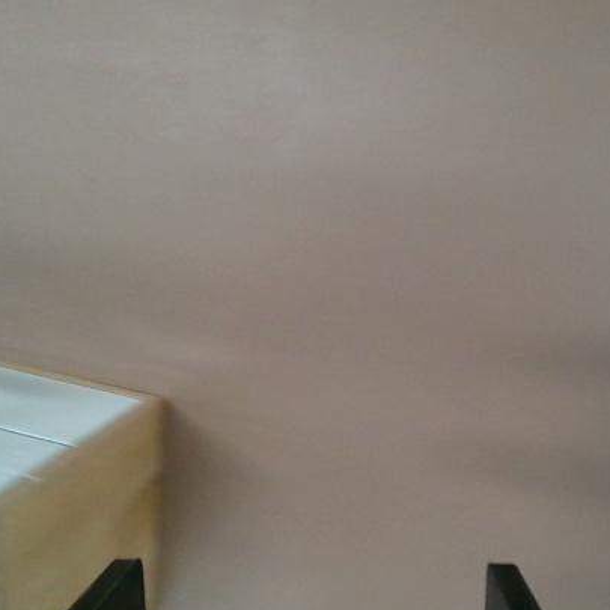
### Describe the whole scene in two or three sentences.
A plain, pinkish-beige surface fills most of the view. At the lower left is part of a boxy object with pale yellow-tan sides and a white top crossed by a thin dark line. Two dark gripper tips poke in at the bottom edge.

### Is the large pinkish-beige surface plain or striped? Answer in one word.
Plain

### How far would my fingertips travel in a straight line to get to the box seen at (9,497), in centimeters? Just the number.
27.4

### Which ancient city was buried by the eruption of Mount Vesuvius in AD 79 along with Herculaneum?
The Roman city of Pompeii was buried in that eruption.

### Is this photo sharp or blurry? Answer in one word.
Blurry

